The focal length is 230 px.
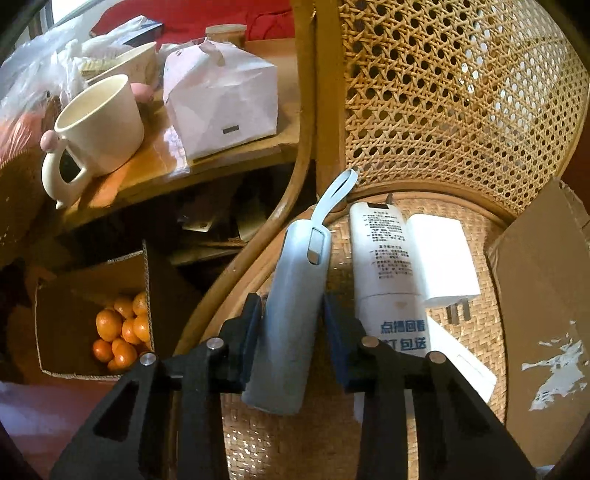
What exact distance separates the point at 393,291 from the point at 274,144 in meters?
0.172

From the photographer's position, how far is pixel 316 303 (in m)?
0.113

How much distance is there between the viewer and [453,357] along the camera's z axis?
106mm

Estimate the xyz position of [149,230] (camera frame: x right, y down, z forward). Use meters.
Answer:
(-0.244, -0.019, 0.338)

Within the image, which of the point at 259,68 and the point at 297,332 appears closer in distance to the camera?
the point at 297,332

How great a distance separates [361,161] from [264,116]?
103mm

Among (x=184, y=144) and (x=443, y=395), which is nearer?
(x=443, y=395)

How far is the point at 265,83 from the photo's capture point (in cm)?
15.9

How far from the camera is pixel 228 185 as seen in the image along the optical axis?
1.273 ft

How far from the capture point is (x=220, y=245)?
0.426m

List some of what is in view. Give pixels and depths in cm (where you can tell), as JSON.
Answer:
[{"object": "pale blue power bank", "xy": [291, 295], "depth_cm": 11.1}, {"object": "woven chair seat", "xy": [295, 443]}, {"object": "cream mug", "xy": [100, 126]}, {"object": "white charger plug", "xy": [441, 259], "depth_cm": 13.0}, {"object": "table", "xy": [155, 166], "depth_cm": 19.6}, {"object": "white paper box", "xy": [221, 107], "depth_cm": 16.1}]

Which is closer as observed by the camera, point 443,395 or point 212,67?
point 443,395

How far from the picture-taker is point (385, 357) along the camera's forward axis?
68 mm

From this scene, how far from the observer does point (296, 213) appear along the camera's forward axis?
0.185 m

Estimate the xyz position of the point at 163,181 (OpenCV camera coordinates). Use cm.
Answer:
(-12.8, -6.0, 19.6)

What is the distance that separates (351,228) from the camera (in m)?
0.155

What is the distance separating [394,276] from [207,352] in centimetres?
10.2

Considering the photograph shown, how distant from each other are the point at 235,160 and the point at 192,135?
0.050m
